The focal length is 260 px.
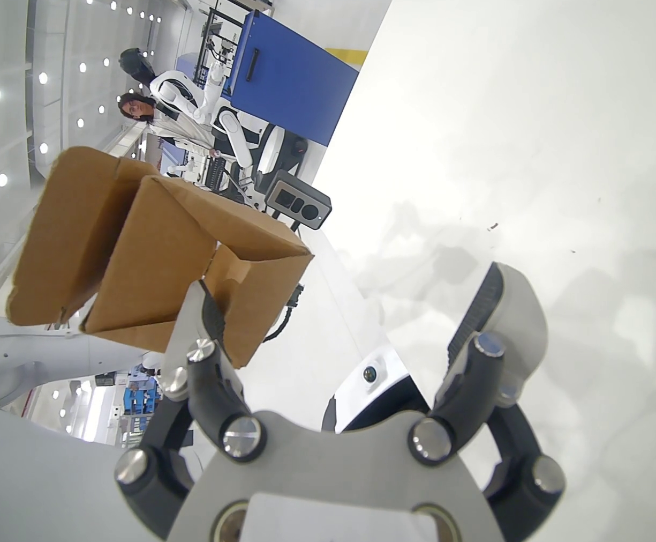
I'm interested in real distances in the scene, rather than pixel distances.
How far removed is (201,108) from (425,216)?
2130 millimetres

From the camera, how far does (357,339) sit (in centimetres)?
154.5

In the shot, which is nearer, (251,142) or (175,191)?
(175,191)

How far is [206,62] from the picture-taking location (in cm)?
315.6

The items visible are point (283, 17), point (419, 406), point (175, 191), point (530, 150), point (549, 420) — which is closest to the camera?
point (175, 191)

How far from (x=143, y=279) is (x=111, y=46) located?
728.0 cm

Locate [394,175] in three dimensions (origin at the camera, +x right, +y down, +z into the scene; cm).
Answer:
(11.3, -15.4, 41.0)

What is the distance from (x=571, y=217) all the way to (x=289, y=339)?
7.274ft

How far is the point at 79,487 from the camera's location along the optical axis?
0.924 feet

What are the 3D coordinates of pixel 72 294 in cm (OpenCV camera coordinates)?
(-11.5, 1.1, 11.3)

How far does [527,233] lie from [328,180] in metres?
0.428

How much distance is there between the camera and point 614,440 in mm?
170

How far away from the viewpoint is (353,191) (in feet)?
1.640

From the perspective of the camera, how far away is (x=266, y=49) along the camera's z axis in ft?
3.628

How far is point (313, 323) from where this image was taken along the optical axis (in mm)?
1987

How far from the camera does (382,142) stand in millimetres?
445

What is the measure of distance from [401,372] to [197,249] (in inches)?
27.86

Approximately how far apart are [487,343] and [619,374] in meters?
0.211

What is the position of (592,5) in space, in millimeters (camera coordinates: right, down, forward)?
(255, -258, 202)

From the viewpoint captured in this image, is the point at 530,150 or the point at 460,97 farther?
the point at 460,97

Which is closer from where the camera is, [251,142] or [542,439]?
[542,439]

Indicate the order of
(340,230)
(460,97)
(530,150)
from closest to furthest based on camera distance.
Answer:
(530,150), (460,97), (340,230)

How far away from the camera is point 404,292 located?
1.183ft
